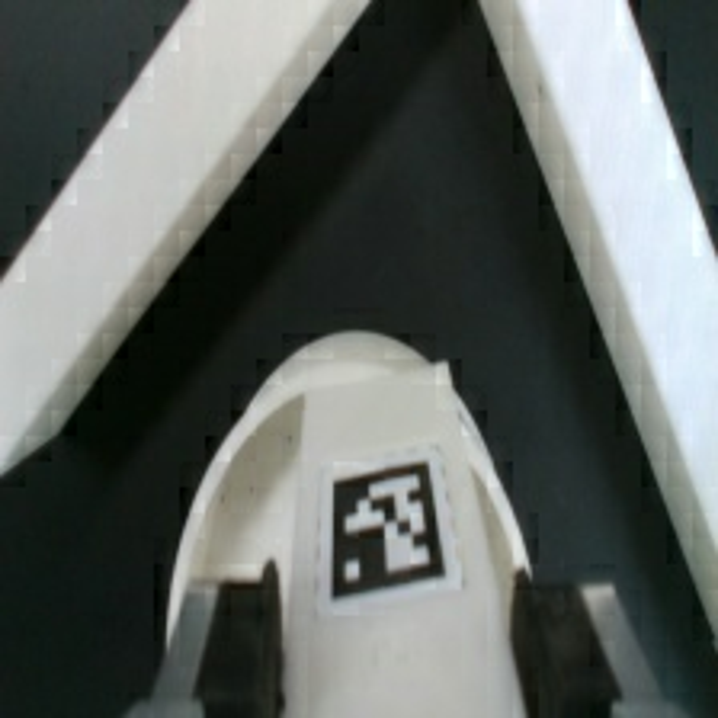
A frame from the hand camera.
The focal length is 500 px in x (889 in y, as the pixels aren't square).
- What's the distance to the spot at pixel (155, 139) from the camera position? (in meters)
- About 0.119 m.
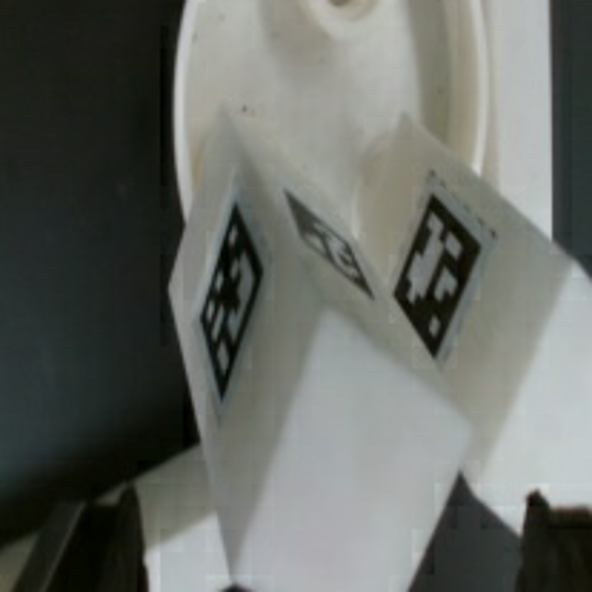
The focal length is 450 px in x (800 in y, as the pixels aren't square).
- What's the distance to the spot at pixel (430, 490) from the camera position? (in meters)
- About 0.089 m.
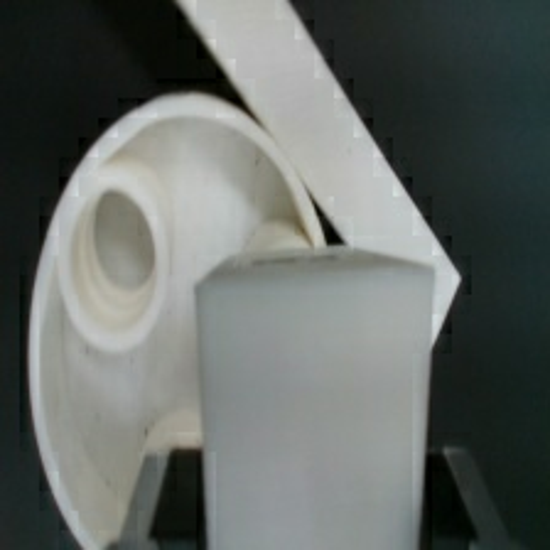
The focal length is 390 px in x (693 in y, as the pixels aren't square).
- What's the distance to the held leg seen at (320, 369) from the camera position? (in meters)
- About 0.070 m.
